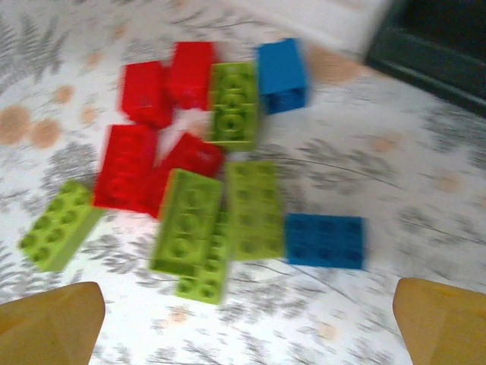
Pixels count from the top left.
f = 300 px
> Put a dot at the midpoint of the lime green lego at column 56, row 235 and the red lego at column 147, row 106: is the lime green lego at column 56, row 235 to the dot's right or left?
left
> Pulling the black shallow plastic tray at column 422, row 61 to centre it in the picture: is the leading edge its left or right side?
left
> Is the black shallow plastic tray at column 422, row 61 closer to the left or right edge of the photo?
right
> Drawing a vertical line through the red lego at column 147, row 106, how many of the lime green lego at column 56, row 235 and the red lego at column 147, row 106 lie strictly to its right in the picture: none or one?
none
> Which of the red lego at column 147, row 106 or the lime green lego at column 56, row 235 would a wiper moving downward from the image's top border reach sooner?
the red lego
